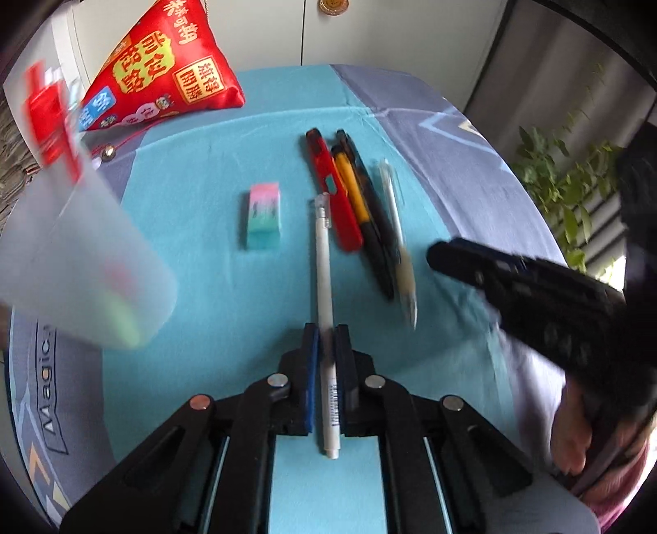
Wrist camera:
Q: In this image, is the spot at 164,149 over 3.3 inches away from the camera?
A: Yes.
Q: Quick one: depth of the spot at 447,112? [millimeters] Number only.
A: 258
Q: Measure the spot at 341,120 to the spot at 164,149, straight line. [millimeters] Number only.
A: 176
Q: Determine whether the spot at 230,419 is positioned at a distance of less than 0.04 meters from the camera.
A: No.
